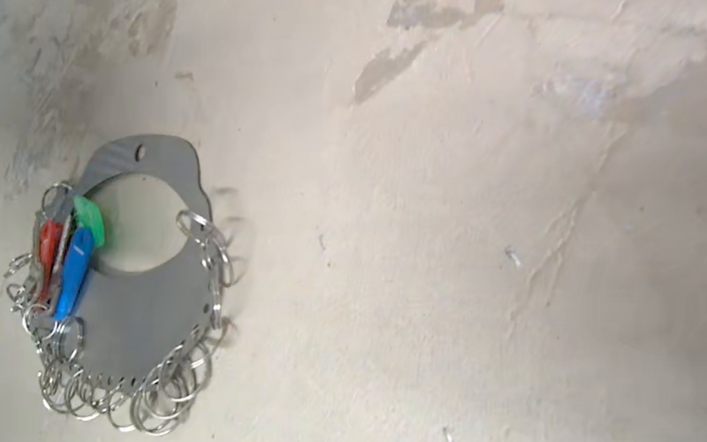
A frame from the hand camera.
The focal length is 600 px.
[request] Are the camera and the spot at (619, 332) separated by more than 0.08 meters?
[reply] Yes.
